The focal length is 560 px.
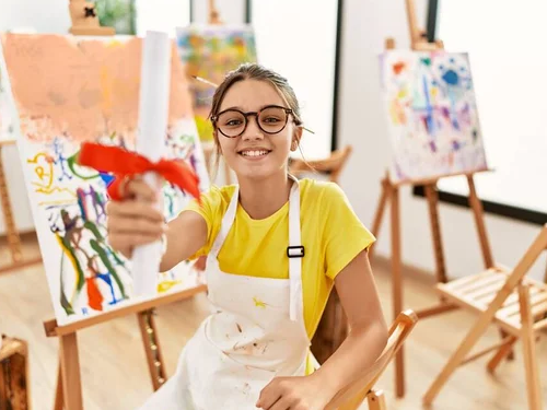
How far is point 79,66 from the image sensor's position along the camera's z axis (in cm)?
143

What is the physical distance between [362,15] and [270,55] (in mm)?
958

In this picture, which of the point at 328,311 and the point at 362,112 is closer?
the point at 328,311

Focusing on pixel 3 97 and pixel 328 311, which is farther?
pixel 3 97

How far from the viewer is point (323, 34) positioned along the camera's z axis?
3.37 meters

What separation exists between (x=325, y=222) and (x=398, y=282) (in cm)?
109

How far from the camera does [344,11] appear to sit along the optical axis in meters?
3.11

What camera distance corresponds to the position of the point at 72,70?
4.66 feet

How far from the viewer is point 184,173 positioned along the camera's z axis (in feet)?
2.22

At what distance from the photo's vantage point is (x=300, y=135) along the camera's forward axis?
3.62 ft

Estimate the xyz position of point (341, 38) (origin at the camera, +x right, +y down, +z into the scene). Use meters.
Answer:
(0.38, -0.93, 3.14)

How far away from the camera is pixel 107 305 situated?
1302mm

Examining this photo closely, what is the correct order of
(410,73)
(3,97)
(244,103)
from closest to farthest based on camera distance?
(244,103) < (410,73) < (3,97)

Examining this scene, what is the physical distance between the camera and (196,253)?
3.71ft

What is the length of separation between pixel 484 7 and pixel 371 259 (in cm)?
145

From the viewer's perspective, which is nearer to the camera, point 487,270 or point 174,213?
point 174,213

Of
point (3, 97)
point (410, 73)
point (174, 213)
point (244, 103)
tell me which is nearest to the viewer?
point (244, 103)

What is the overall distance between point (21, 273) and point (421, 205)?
2.24 m

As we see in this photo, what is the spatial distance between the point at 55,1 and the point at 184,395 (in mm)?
2950

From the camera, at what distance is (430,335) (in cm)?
251

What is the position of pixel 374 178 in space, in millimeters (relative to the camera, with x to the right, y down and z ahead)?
(567, -147, 3154)

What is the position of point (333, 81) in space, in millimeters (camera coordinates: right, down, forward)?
(347, -721, 3267)

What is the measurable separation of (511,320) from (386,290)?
4.05 ft
